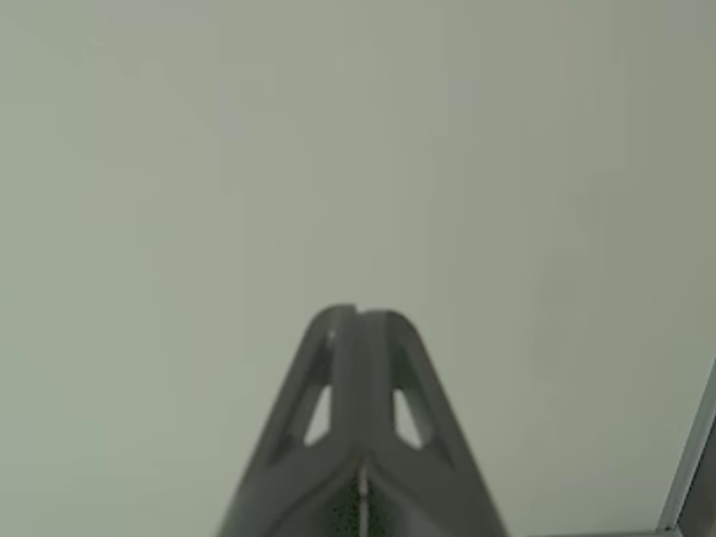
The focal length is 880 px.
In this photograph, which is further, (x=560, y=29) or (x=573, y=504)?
(x=573, y=504)

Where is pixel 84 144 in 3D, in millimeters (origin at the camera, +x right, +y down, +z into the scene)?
(-200, -91, 629)

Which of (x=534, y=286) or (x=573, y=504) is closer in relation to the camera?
(x=534, y=286)

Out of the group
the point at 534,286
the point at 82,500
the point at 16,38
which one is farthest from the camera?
the point at 82,500

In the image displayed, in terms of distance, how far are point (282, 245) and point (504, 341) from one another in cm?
22.0

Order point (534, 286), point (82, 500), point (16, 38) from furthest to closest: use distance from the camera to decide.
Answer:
1. point (82, 500)
2. point (534, 286)
3. point (16, 38)

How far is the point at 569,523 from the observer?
913 mm

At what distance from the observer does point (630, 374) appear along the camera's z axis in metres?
0.804

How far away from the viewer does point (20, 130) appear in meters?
0.617

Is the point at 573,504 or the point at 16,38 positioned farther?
the point at 573,504

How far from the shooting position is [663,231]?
0.722 meters

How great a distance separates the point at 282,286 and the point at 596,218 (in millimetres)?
261

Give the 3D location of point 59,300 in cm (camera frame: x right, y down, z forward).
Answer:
(-24.1, 2.6, 69.6)

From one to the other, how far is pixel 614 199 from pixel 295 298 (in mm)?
270

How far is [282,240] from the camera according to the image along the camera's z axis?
69.1 cm

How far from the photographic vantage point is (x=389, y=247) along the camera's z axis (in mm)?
705

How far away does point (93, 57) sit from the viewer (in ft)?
1.954

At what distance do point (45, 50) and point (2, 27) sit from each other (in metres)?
0.031

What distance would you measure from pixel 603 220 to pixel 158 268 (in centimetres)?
36.2

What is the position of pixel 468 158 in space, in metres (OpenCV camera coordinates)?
(0.085, -0.084, 0.668)

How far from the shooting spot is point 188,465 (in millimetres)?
812

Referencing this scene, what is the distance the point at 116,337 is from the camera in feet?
2.371

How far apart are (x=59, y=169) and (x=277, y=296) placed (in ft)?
0.659
